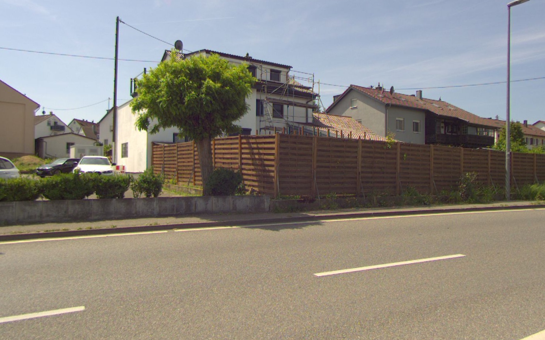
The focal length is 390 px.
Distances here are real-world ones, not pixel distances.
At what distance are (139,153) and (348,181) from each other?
12.8 metres

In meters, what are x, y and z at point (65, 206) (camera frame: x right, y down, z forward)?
(-4.66, 0.79, 8.46)

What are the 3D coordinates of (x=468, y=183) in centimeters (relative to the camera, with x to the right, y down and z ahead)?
(752, 48, 1555)

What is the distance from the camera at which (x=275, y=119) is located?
30874 mm

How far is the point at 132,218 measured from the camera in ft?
27.8

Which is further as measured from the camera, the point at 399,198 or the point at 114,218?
the point at 399,198

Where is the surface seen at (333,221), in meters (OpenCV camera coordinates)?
(1.48, 1.22, 9.62)

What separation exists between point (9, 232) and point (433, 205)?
1160cm

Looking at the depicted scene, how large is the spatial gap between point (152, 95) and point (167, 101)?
46cm

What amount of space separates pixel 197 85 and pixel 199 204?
295 centimetres

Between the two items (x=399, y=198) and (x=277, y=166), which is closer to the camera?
(x=277, y=166)

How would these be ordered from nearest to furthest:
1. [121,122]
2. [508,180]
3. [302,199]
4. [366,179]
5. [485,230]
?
1. [485,230]
2. [302,199]
3. [366,179]
4. [508,180]
5. [121,122]

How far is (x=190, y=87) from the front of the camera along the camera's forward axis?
9.66 metres

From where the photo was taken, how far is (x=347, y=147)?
1277 cm

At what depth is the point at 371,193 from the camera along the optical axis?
515 inches

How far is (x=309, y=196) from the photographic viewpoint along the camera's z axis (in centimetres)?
1159

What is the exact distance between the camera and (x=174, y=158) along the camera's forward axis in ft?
56.5

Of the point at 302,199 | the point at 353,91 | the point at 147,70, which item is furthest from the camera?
the point at 353,91

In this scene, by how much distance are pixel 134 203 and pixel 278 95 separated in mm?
23088

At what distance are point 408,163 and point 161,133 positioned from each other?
42.1ft

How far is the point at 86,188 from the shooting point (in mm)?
8932

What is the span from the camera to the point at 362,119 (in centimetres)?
4254
